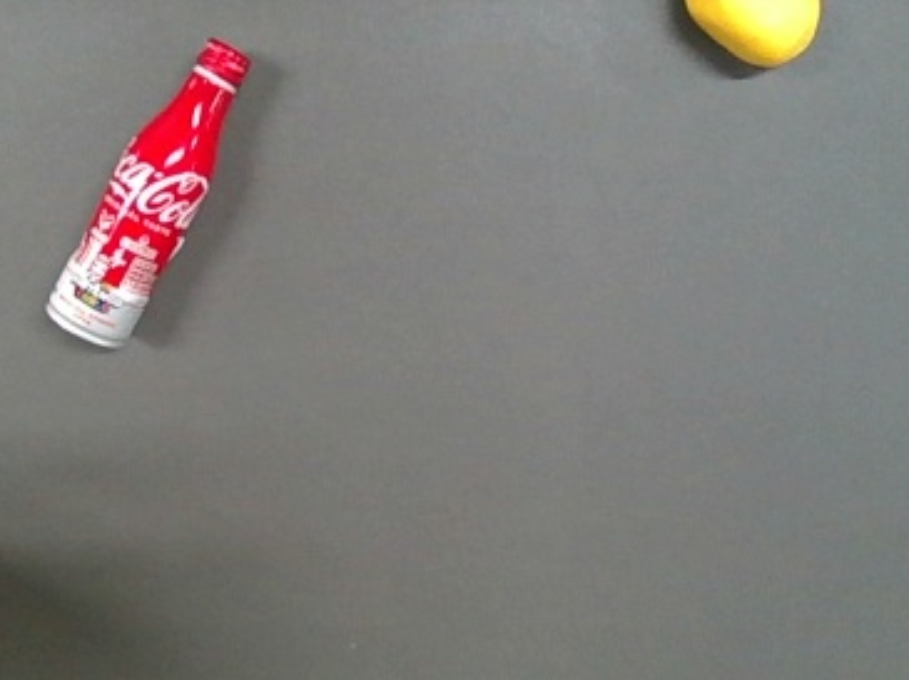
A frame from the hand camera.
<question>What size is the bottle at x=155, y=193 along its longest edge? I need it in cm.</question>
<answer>18.8 cm</answer>
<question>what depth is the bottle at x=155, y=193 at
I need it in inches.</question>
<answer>21.2 in</answer>
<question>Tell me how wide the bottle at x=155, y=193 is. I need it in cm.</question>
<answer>5.2 cm</answer>
